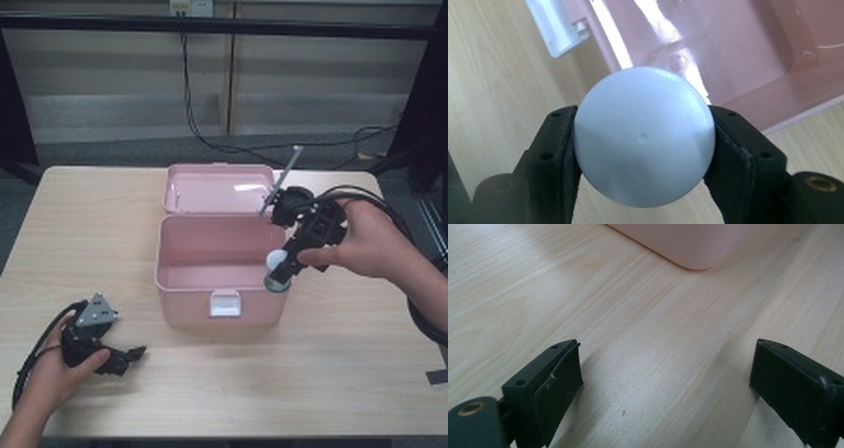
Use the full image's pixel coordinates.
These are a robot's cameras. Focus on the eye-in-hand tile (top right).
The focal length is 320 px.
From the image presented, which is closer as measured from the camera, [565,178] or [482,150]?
[565,178]

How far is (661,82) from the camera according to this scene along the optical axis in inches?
3.36

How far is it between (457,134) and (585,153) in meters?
0.26

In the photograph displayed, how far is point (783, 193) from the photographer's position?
7.4 centimetres

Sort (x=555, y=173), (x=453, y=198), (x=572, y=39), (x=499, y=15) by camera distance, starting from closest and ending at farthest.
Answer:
(x=555, y=173), (x=572, y=39), (x=499, y=15), (x=453, y=198)

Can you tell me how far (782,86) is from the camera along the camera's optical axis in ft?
0.90

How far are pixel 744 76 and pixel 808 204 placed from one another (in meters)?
0.24

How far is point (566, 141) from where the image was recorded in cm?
8.1

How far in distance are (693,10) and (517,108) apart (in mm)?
183

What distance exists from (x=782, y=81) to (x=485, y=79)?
26.8 cm

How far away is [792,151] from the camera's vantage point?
0.30 m

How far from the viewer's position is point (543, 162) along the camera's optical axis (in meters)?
0.07

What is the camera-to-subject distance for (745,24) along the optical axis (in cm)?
29.0

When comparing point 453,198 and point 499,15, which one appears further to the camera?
point 453,198

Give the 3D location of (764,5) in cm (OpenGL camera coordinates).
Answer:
(10.3, 9.4, -29.0)

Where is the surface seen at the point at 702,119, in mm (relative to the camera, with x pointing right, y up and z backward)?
(15, -2, -86)

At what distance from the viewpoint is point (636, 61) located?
11.24 inches

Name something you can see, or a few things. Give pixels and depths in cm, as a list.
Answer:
- pale blue-white ball (642,136): 8.1 cm
